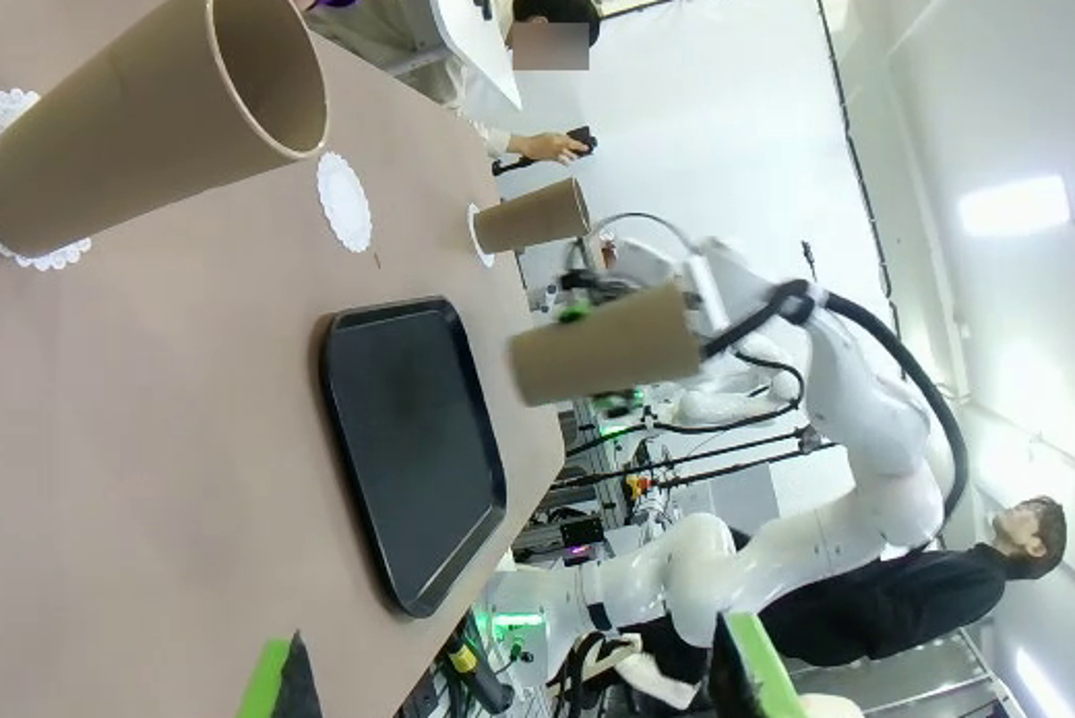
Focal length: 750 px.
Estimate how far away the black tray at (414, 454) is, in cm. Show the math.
Actual size ≈ 26.3 cm
Edge pixels: (378, 306), (454, 581)
Size in pixels = √((454 − 378)² + (581 − 306)²) = 285 px
Depth = focal length × actual size ÷ size in pixels = 750 × 26.3 ÷ 285 = 69.2 cm
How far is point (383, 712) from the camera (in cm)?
51.6
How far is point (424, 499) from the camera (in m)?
0.684
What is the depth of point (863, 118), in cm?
381.1
